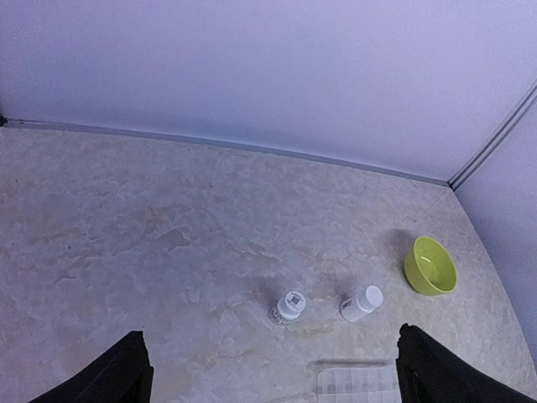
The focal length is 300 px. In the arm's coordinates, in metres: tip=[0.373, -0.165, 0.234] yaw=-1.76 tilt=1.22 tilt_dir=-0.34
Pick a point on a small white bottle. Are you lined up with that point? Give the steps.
Small white bottle: pixel (367, 298)
Going straight down, the gripper lands at: (191, 393)
Error right in the image ≈ 0.196 m
Error up in the image ≈ 0.113 m
Image right, in the arm's axes = (cos(yaw), sin(yaw)) = (cos(-1.76), sin(-1.76)) = (-0.188, -0.982)
Image up, in the arm's axes = (-sin(yaw), cos(yaw)) = (0.982, -0.188)
Move = error right × image right + error up × image up = 0.196 × (-0.188, -0.982) + 0.113 × (0.982, -0.188) = (0.074, -0.214) m
New position = tip + move = (0.373, -0.165) + (0.074, -0.214) = (0.447, -0.379) m
Length of the move = √(0.074² + (-0.214)²) = 0.226 m
Lined up (within 0.02 m)? 0.226 ≥ 0.02, so no
